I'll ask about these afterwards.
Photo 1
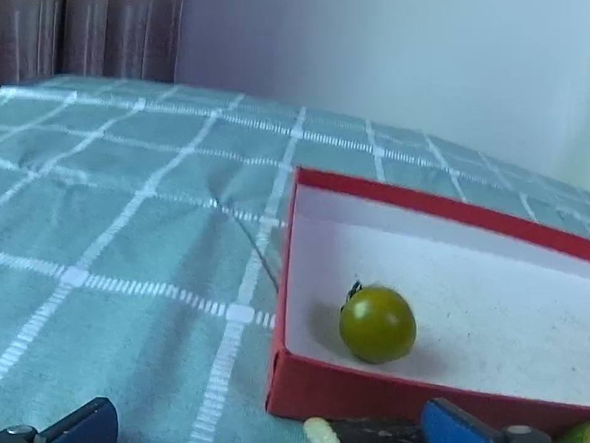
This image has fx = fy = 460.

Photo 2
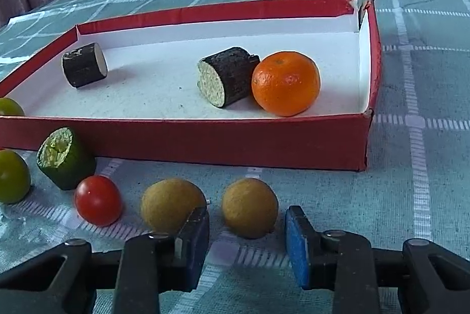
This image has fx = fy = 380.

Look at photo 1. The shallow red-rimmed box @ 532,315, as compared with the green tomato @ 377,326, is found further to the right in the image.
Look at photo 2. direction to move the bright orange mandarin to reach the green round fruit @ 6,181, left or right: left
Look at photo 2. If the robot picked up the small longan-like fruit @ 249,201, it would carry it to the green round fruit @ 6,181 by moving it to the left in the frame.
